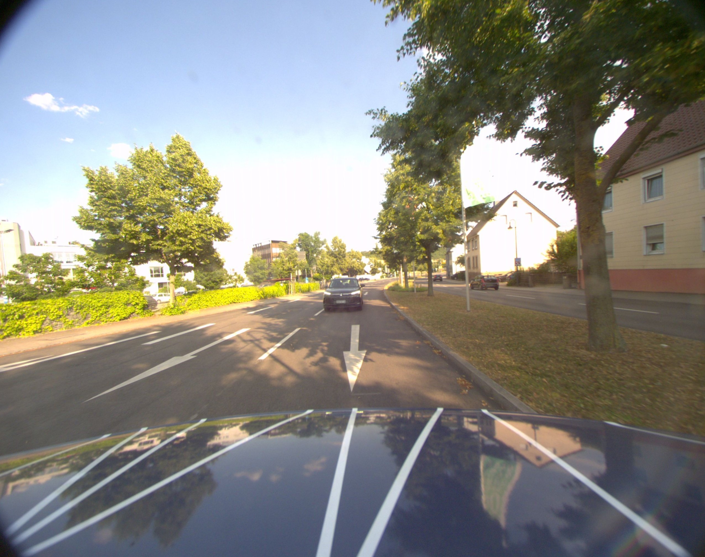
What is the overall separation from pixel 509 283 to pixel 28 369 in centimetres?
3233

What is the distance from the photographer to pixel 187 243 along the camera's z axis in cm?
1097

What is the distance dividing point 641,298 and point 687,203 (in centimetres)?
490

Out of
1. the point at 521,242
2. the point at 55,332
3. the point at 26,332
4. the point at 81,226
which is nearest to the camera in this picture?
the point at 26,332

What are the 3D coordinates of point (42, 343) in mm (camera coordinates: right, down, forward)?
(-9355, 1974, 7707)

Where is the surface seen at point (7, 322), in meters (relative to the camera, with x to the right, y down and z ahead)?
(-10.66, 1.37, 7.90)

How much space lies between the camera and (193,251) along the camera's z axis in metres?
12.2

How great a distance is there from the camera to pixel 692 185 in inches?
466

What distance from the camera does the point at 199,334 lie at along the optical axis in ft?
27.7

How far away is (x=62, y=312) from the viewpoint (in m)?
9.20

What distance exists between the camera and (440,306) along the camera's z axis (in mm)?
12179

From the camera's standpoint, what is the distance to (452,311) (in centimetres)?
1012

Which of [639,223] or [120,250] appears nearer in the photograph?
[120,250]

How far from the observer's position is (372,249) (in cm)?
2534

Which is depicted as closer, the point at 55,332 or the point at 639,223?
the point at 55,332

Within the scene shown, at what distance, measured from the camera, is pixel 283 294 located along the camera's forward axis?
24.3m

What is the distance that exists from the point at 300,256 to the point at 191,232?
18.1 m

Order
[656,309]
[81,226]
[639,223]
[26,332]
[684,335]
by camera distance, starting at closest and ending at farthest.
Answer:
[684,335] < [26,332] < [656,309] < [81,226] < [639,223]

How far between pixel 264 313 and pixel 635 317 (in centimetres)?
1488

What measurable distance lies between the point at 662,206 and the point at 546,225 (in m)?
23.2

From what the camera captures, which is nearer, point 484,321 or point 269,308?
point 484,321

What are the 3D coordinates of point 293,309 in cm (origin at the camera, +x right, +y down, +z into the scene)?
(-336, 179, 1437)

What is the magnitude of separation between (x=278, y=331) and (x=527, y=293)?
18.8 metres
